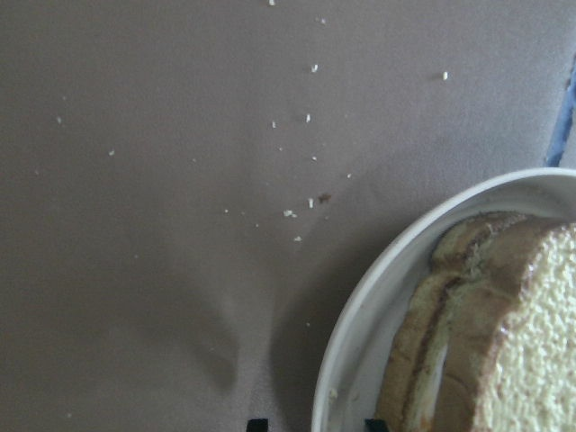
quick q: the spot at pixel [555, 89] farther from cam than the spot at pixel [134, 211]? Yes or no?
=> yes
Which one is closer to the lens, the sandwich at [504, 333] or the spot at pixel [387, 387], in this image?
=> the sandwich at [504, 333]
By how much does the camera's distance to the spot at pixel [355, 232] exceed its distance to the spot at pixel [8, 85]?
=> around 0.043 meters
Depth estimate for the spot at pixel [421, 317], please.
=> around 0.167 meters
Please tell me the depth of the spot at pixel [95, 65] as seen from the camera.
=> around 0.139 meters
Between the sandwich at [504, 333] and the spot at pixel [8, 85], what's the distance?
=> around 0.179 meters
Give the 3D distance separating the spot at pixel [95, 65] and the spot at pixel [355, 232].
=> around 0.114 meters
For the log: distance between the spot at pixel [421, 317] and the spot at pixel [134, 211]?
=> around 0.117 meters
